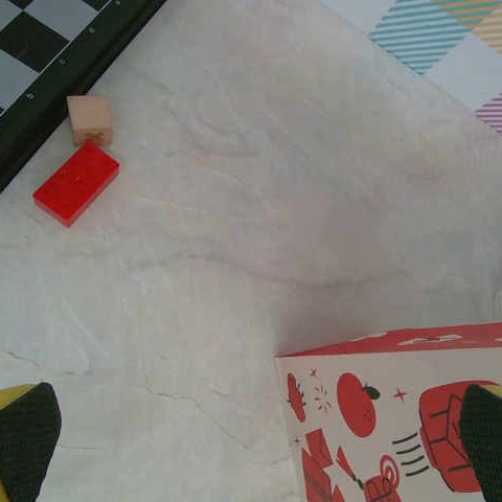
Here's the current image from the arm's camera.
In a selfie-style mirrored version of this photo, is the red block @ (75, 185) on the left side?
No
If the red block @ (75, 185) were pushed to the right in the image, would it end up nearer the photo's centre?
Yes
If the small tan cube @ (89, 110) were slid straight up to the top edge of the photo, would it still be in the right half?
No
